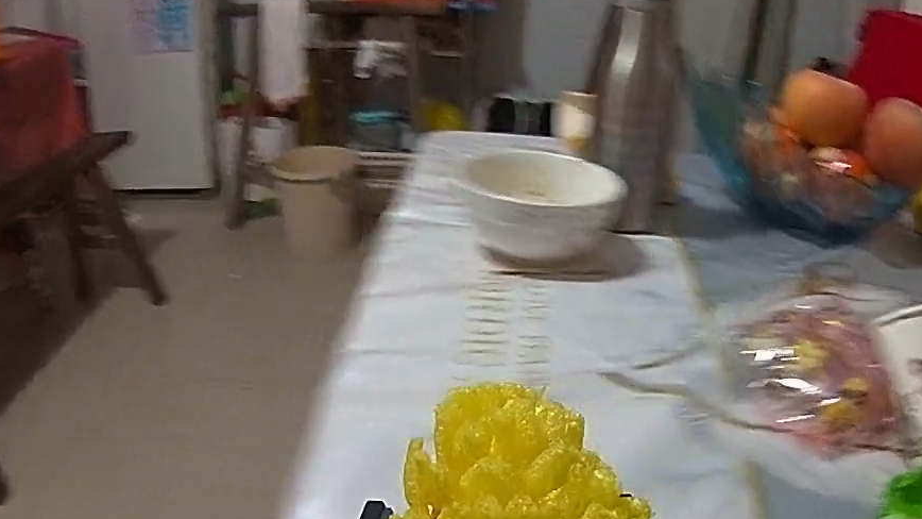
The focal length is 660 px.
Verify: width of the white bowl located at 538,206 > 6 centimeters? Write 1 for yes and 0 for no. 1
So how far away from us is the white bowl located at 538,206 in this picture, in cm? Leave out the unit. 41
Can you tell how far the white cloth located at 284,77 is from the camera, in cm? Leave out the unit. 186
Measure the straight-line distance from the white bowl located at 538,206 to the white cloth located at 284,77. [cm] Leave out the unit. 178
